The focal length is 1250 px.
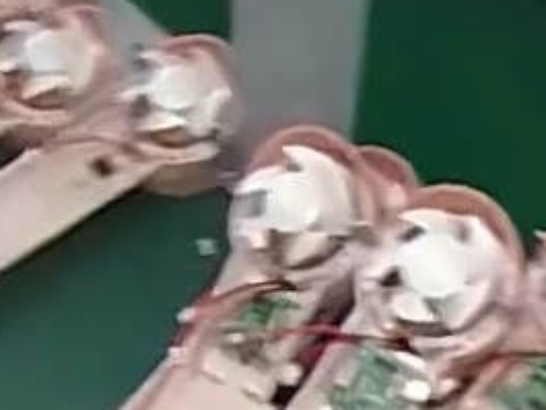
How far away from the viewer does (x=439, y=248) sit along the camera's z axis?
18.72 inches

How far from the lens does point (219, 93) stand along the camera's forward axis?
0.58 meters

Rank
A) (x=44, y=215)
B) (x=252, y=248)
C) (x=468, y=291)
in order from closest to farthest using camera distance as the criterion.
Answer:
(x=468, y=291) → (x=252, y=248) → (x=44, y=215)

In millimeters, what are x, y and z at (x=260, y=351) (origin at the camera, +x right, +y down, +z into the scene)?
(-5, 59, 507)

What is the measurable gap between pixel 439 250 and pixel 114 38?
0.21 meters

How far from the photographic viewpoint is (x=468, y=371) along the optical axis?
0.48 meters

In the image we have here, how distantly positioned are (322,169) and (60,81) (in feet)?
0.49

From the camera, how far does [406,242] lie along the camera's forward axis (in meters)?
0.49

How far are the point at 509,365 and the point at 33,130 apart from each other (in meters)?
0.25

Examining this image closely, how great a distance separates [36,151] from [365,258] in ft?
0.57

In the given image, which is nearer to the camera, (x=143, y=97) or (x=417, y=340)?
(x=417, y=340)

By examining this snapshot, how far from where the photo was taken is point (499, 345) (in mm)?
482

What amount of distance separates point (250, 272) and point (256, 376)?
4.4 centimetres

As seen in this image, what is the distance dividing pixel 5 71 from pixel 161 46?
0.241 feet

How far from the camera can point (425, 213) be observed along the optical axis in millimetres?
488

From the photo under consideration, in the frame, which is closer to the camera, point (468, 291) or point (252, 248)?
point (468, 291)

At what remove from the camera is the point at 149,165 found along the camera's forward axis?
588mm

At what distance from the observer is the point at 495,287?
1.551 feet

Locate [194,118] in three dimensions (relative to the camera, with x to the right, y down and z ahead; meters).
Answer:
(-0.036, -0.040, 0.584)

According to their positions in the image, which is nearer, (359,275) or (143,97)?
(359,275)

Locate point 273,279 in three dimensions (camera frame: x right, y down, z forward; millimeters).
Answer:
(0, 31, 519)

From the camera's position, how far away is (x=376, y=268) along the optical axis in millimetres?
493

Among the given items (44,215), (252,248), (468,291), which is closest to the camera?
(468,291)
